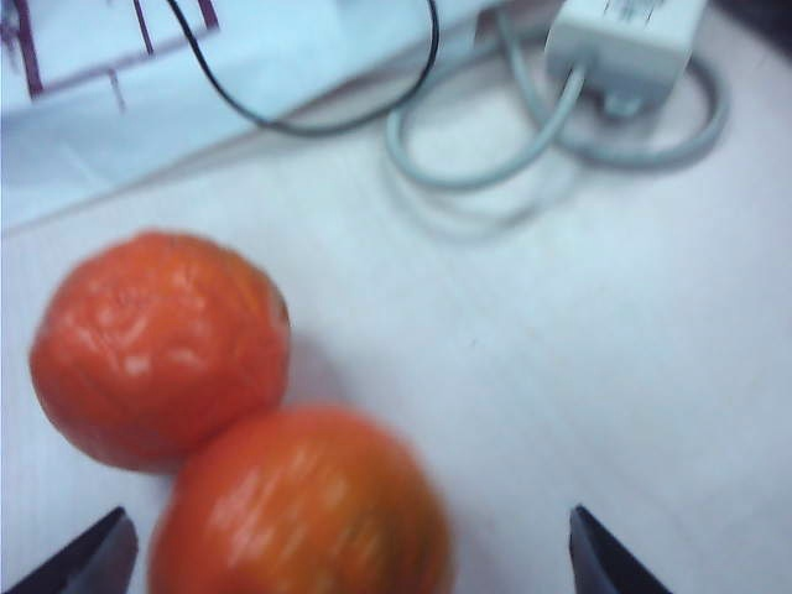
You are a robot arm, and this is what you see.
Query: Suppose we store range-from-camera for the power strip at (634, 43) and the orange at (161, 345). Which gets the maximum of the two ranges, the power strip or the orange at (161, 345)?
Result: the power strip
Query: Is the gripper's horizontal pixel coordinate smaller or larger than the power strip's, when x is measured from the right edge of the camera image?
Result: larger
Query: To approach the power strip from the side away from the orange at (161, 345), do I come in from the left or right, in the camera view?
Result: right
Query: To close the horizontal gap between the orange at (161, 345) and the gripper by moving only the orange at (161, 345), should it be shifted right or left?
Result: right
